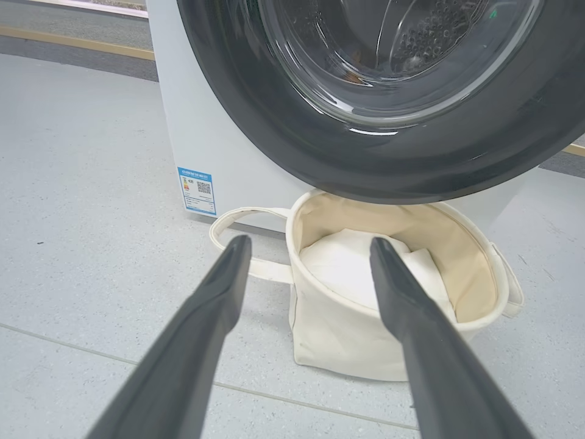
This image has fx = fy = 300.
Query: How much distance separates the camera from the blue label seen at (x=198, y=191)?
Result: Looks like 62.7 centimeters.
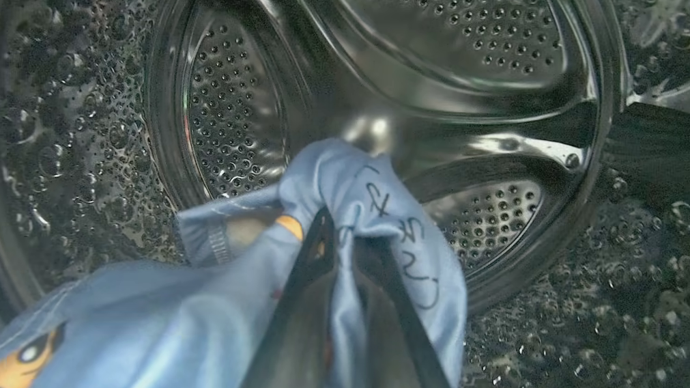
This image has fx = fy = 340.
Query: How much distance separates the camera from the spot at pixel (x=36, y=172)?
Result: Looks like 22.6 centimeters.
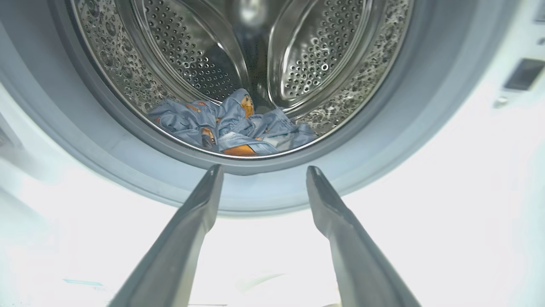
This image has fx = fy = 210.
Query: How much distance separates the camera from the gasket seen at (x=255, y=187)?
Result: Looks like 23.3 centimeters.
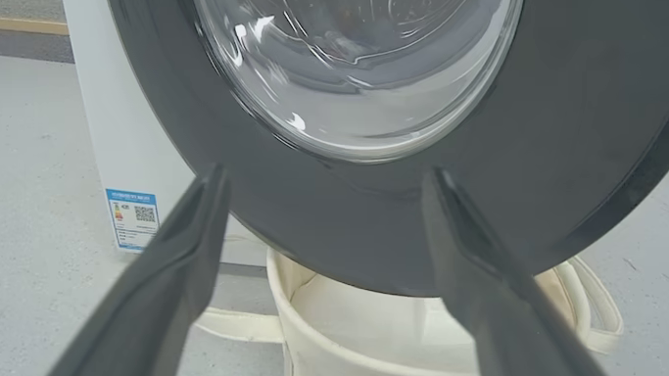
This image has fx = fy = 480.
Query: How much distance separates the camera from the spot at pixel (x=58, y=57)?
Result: Looks like 133.7 centimeters.
